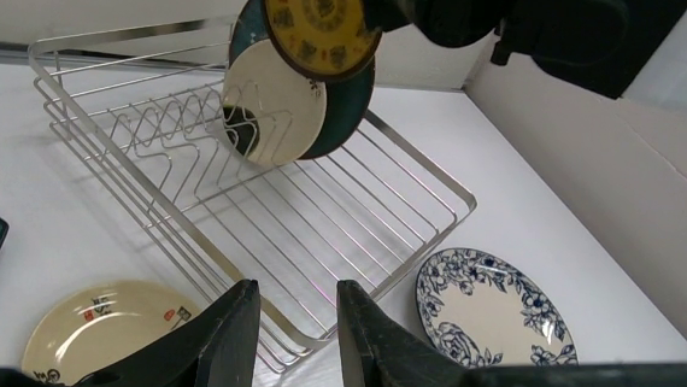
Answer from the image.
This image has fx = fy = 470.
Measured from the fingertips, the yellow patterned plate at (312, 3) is 16 in away.
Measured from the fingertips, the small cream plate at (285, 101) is 18 in away.
